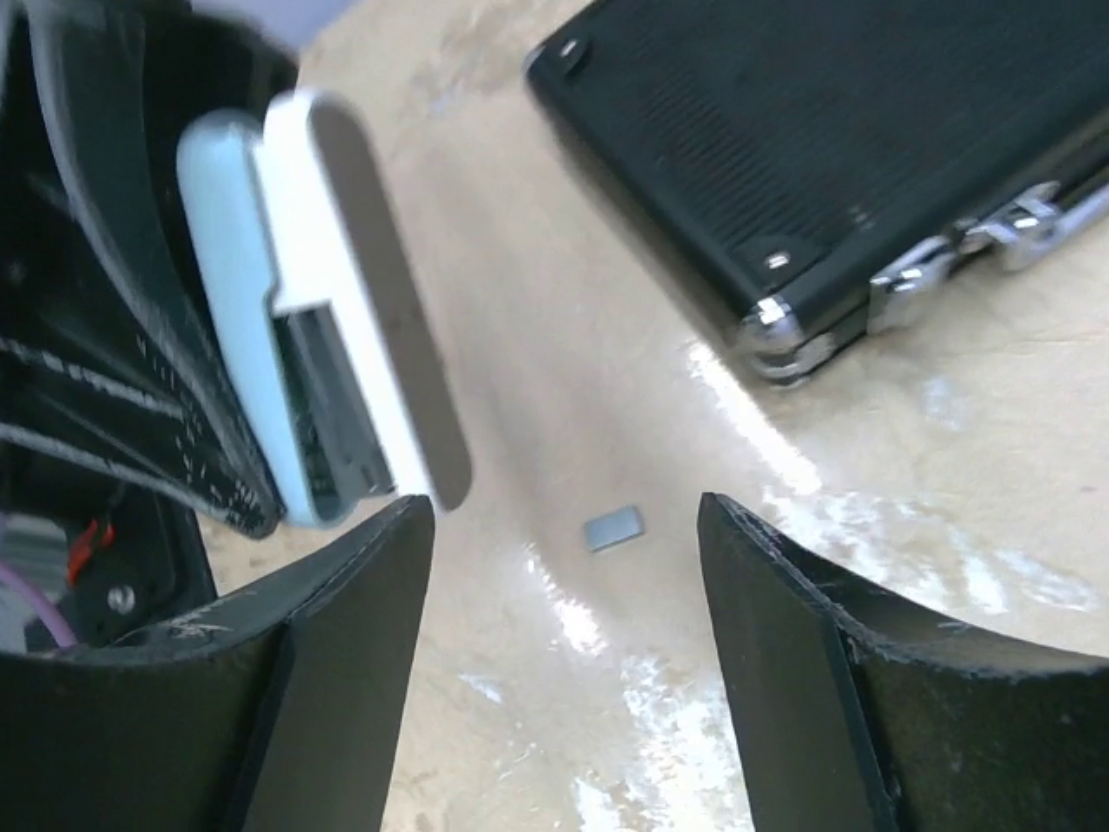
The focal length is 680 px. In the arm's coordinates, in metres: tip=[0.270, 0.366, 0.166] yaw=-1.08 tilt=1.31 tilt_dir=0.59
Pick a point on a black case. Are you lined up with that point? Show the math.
Black case: pixel (829, 155)
Spot straight below the gripper: (694, 607)
Gap right in the picture ≈ 0.076 m
Gap up in the picture ≈ 0.151 m
Picture right, in the arm's axes = (cos(yaw), sin(yaw)) = (cos(-1.08), sin(-1.08)) = (0.471, -0.882)
Picture up, in the arm's axes = (-sin(yaw), cos(yaw)) = (0.882, 0.471)
Move = gap right * picture right + gap up * picture up = 0.076 * (0.471, -0.882) + 0.151 * (0.882, 0.471) = (0.169, 0.004) m
New position = tip + move = (0.270, 0.366) + (0.169, 0.004) = (0.439, 0.370) m
Length of the move = sqrt(0.169^2 + 0.004^2) = 0.169 m
Lined up (within 0.02 m)? 0.169 >= 0.02, so no
